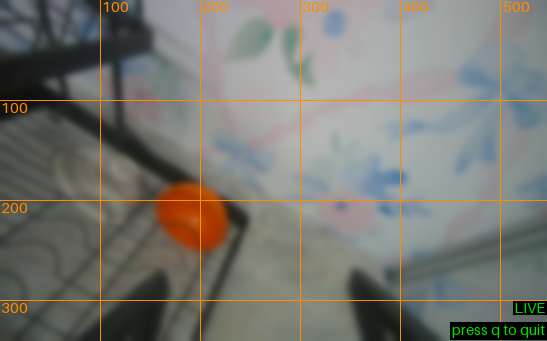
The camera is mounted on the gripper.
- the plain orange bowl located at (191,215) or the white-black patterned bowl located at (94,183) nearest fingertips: the plain orange bowl
